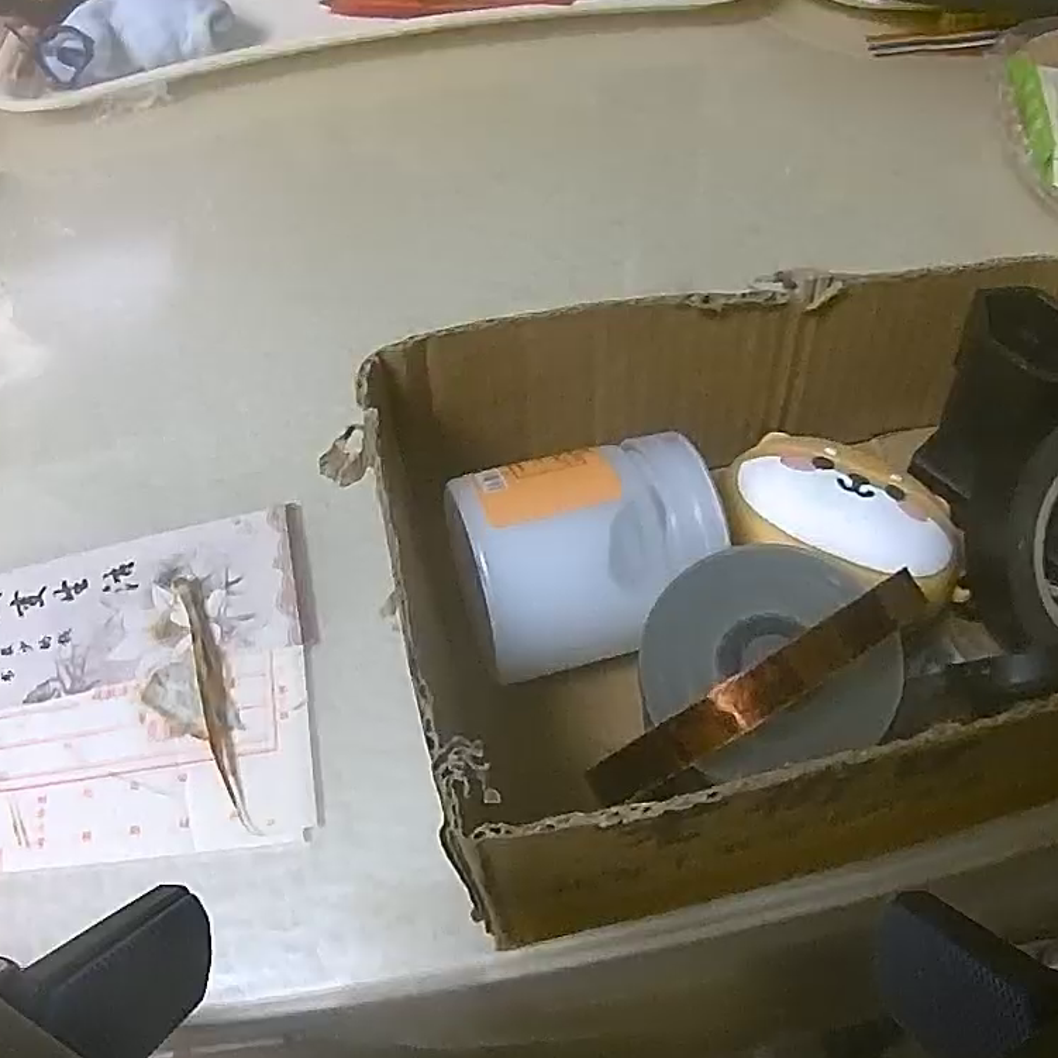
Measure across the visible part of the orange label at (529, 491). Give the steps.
Physical size ≈ 3.4 cm
Opposite edges: (480, 502), (616, 472)
Apparent size = sqrt((616 - 480)^2 + (502 - 472)^2) = 139 px
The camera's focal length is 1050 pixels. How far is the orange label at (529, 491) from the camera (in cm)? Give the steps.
Depth = focal length * physical size / apparent size = 1050 * 3.4 / 139 = 25.7 cm
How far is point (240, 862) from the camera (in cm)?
26.4
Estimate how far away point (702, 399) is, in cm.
29.1
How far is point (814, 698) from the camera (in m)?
0.216
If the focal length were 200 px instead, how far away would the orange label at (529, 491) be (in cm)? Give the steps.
Depth = focal length * physical size / apparent size = 200 * 3.4 / 139 = 4.9 cm
